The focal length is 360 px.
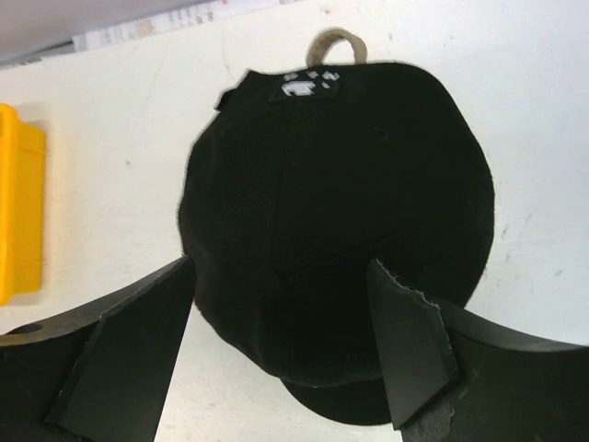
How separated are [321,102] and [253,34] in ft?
1.081

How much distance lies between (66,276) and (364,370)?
45.2 cm

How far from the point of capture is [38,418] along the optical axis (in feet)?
0.207

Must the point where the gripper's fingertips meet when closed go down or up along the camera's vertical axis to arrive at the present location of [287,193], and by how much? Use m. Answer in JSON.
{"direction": "up", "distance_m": 0.031}

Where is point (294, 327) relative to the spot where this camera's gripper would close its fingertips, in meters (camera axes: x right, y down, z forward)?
(0.006, 0.028, 0.010)

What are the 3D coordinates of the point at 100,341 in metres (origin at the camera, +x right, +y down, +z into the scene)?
(-0.042, 0.025, 0.077)

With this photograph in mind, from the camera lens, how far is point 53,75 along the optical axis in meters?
0.501

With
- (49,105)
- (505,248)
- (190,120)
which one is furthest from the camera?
(49,105)

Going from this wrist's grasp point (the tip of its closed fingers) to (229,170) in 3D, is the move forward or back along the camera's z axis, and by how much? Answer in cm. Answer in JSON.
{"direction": "forward", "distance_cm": 2.1}

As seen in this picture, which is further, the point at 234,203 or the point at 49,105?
the point at 49,105

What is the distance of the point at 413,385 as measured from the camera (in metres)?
0.090

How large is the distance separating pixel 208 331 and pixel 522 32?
0.465m

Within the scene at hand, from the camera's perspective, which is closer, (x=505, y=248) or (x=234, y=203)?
(x=234, y=203)

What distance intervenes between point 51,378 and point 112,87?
506 millimetres

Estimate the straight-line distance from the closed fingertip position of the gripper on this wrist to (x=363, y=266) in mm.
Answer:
35

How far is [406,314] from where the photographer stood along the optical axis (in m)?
0.096

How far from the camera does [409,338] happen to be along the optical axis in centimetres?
9.4

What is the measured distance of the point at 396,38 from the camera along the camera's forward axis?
39.5 centimetres

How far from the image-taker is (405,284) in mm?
112

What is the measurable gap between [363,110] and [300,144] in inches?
1.30

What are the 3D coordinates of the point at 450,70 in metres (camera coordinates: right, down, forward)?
(0.165, -0.165, 0.378)

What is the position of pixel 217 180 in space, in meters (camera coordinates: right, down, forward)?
(-0.037, -0.022, 0.173)

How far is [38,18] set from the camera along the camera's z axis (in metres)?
0.469

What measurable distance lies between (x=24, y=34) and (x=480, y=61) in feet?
1.941

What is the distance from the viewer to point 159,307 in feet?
0.363

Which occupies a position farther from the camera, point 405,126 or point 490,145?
point 490,145

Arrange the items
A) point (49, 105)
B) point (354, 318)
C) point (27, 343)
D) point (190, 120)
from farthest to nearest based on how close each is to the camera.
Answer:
point (49, 105) > point (190, 120) > point (354, 318) > point (27, 343)
